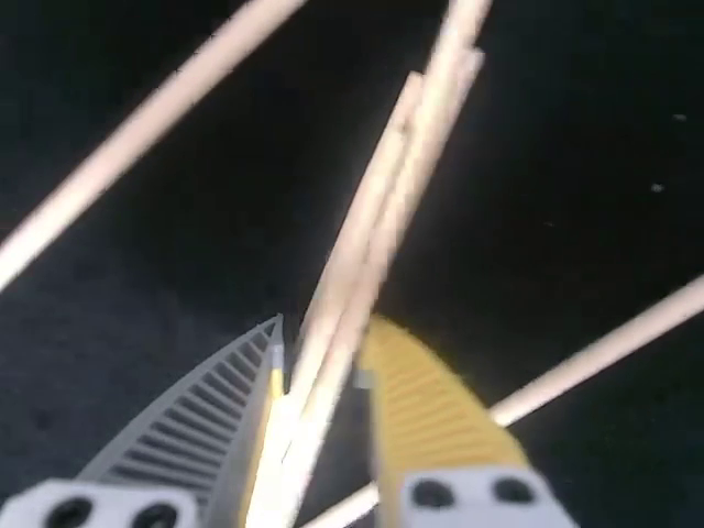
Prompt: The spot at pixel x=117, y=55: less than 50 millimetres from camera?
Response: no

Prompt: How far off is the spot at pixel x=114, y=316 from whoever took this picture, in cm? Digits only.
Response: 12.0

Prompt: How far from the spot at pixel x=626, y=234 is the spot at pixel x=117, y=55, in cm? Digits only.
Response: 11.3

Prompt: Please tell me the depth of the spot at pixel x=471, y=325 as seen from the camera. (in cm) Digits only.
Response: 11.9

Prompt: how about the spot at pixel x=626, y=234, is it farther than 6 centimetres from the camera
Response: yes

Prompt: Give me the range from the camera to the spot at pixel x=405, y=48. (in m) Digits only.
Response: 0.098

